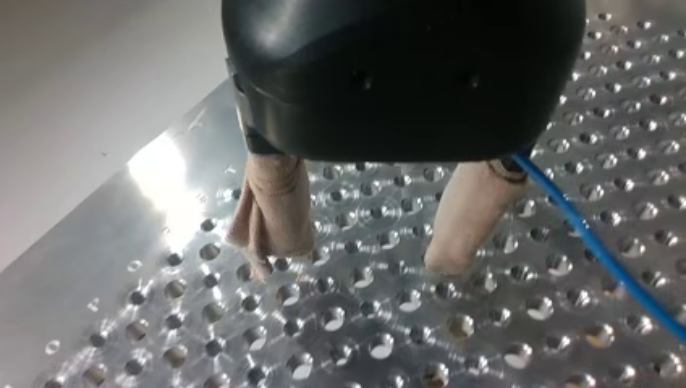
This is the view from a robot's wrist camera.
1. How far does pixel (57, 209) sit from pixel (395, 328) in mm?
163 millimetres
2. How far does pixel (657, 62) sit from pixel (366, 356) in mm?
209 millimetres
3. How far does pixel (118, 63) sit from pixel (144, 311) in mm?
177 millimetres
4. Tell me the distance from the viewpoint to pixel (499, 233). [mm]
191 millimetres
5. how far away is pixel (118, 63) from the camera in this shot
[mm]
295 millimetres
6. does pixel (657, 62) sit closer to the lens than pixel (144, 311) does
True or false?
false
